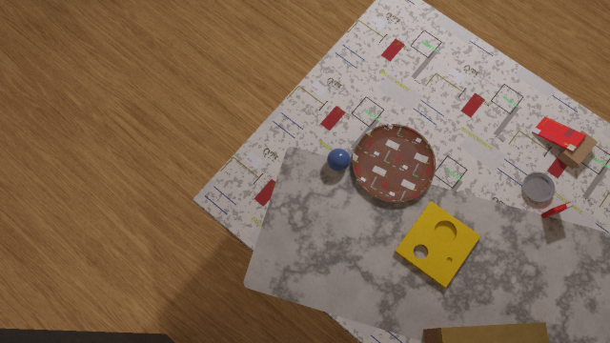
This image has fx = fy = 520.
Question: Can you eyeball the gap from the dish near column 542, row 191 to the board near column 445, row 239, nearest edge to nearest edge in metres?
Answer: 0.11

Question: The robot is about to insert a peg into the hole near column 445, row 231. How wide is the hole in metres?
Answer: 0.04

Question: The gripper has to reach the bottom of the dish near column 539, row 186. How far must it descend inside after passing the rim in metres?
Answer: 0.01

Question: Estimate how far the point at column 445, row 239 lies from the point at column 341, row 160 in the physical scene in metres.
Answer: 0.23

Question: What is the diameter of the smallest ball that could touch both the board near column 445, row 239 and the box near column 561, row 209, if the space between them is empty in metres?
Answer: 0.12

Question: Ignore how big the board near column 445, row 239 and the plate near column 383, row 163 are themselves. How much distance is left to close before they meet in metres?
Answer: 0.02

